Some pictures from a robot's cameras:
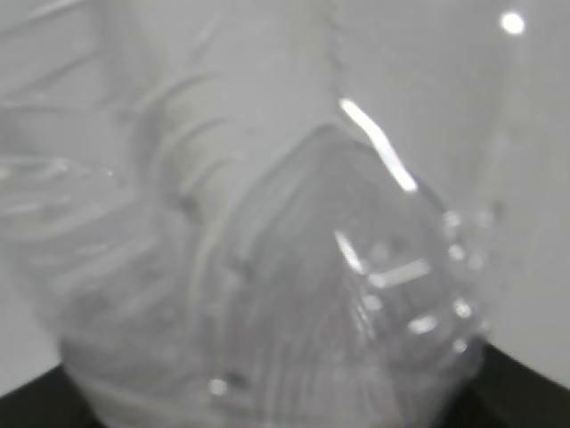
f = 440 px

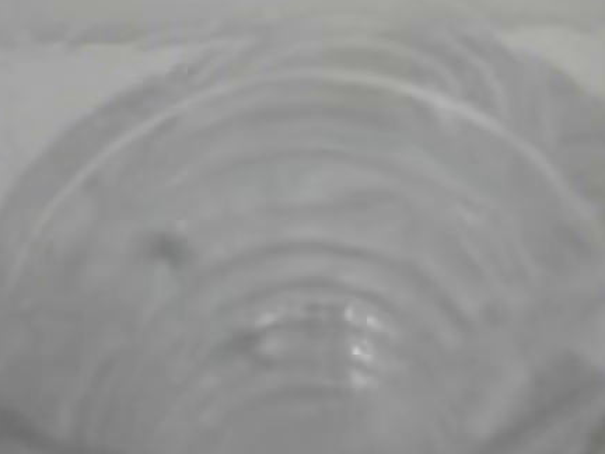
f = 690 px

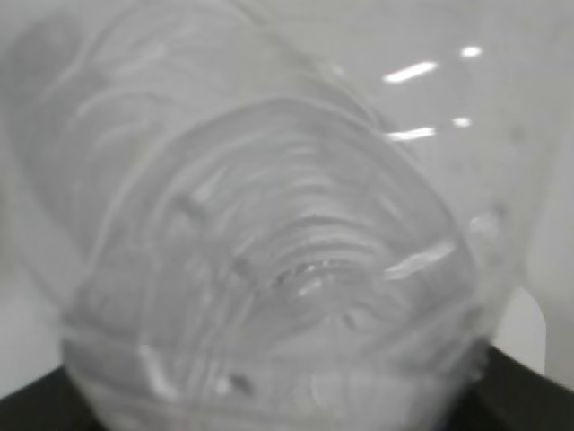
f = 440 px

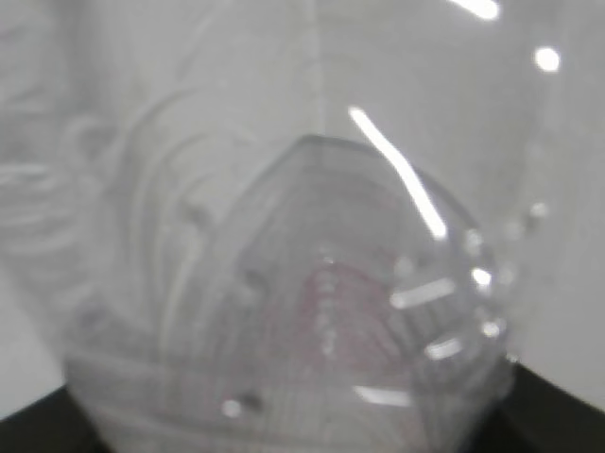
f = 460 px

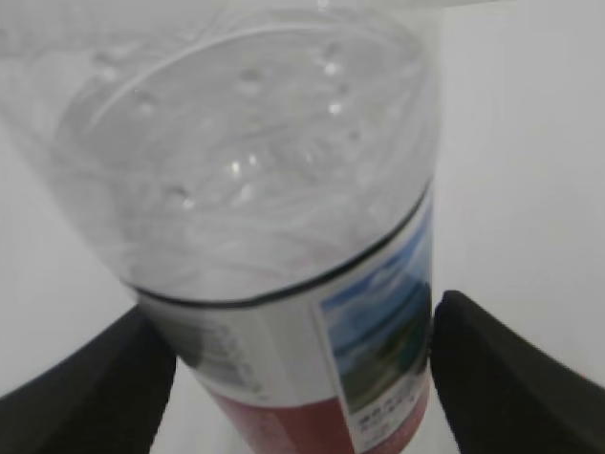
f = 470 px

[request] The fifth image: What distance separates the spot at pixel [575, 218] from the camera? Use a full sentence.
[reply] The distance from the camera to the spot at pixel [575, 218] is 21 cm.
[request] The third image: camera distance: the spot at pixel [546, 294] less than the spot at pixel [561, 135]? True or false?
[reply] False.
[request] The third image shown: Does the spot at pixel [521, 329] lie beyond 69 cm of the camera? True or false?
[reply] False.
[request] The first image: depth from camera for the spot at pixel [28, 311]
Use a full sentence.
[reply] Relative to the camera, the spot at pixel [28, 311] sits at a depth of 27 cm.
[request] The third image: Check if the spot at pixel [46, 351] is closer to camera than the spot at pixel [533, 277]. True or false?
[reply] True.
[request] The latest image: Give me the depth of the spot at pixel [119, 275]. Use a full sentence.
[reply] The camera's distance to the spot at pixel [119, 275] comes out to 23 cm.
